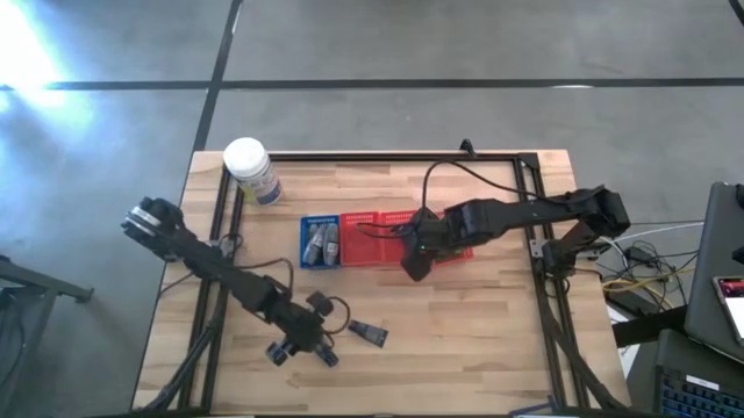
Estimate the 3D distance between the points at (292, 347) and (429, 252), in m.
0.383
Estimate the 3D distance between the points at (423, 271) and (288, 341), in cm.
35.8
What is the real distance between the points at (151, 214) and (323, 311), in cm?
41.8
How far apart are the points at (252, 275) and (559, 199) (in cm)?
59.1
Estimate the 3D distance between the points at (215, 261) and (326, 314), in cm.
29.6
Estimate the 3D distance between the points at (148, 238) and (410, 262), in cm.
50.9
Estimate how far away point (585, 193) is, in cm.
63.6
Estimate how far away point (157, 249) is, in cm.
68.4
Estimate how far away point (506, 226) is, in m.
0.639
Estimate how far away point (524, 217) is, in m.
0.642
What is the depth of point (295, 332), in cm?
73.3
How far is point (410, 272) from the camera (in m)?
0.783
